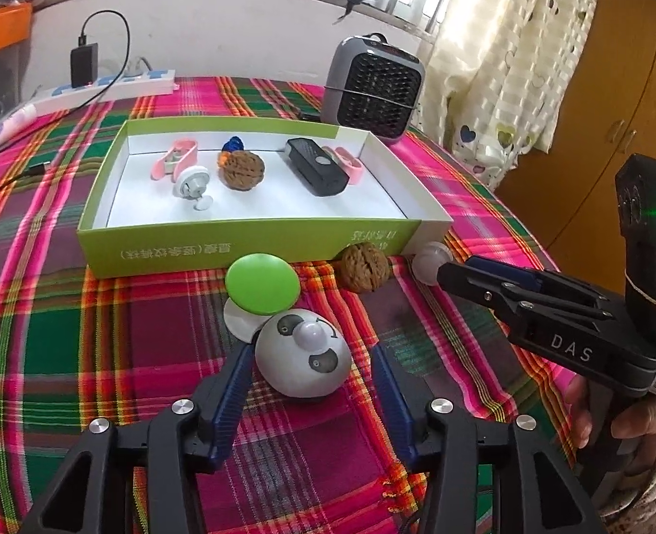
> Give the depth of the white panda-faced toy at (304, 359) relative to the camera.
roughly 120 millimetres
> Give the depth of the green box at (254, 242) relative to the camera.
roughly 151 millimetres
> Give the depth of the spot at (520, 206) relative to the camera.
roughly 928 millimetres
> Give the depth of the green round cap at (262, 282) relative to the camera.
roughly 127 millimetres
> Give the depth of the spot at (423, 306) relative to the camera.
roughly 190 millimetres
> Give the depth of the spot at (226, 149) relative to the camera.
roughly 223 millimetres
